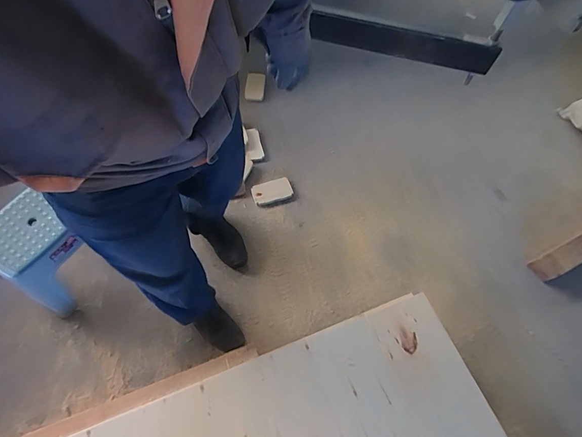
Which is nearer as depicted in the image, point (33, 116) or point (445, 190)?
point (33, 116)

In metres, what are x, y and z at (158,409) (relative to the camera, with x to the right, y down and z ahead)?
(-0.337, 0.485, 0.910)

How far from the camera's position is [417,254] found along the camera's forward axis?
1315 millimetres

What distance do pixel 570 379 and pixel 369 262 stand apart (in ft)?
2.47

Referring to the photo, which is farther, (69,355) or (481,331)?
(481,331)

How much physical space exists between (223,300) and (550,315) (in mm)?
1142

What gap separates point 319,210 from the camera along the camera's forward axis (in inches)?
54.92

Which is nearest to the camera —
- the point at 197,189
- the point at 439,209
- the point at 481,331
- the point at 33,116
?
the point at 33,116

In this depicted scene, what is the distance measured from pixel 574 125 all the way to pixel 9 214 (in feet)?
7.31

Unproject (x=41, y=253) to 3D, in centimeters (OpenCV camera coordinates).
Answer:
(-69.0, 9.7, 96.7)

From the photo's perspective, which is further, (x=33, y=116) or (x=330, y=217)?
(x=330, y=217)

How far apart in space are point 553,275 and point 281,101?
117.2 cm

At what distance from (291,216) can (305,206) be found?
0.232 ft

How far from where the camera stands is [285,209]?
1.38 metres

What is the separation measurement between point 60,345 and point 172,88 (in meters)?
1.14

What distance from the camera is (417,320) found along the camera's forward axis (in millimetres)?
1071

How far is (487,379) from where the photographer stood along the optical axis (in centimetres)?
122.2

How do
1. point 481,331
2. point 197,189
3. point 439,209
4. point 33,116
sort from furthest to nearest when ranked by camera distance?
point 439,209 → point 481,331 → point 197,189 → point 33,116

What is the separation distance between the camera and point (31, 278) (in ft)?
3.15

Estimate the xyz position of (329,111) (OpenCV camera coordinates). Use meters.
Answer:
(0.157, -0.445, 1.534)

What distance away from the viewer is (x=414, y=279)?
127.8 centimetres

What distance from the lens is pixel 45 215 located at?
1.00 meters

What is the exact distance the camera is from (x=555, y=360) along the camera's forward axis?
4.267ft
